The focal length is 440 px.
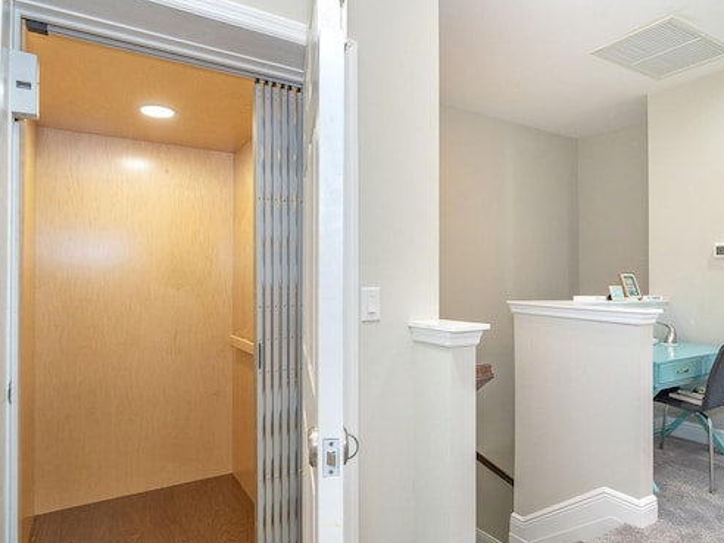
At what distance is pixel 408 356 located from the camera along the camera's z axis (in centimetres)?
169

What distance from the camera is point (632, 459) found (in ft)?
6.82

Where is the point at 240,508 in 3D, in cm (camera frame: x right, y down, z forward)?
(-76, 149, 278)

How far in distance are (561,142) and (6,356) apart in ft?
15.2

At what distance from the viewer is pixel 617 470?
214 centimetres

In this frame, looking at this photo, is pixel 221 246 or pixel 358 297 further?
pixel 221 246

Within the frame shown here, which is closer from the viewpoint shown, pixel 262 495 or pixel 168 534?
pixel 262 495

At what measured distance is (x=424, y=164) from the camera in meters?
1.73

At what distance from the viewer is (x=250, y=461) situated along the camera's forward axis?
9.50 ft

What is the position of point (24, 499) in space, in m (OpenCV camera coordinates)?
(-1.65, 1.11, 2.18)

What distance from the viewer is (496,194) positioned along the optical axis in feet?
13.1

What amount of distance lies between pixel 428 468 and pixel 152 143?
9.11ft

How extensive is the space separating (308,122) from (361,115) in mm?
414

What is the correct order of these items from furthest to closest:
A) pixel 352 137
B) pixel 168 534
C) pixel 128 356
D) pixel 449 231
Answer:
pixel 449 231 > pixel 128 356 > pixel 168 534 > pixel 352 137

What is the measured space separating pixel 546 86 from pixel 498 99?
1.29ft

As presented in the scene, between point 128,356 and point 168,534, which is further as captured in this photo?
point 128,356

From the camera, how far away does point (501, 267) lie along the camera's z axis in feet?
13.1

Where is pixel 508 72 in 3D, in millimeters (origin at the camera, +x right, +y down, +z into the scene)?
(1020, -1383, 3075)

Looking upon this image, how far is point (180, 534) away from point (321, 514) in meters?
2.25

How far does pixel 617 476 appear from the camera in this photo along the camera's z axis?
214 cm

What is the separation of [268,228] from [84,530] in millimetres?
2169

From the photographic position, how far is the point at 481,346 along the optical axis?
3.77 m

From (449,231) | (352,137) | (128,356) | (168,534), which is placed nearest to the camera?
(352,137)
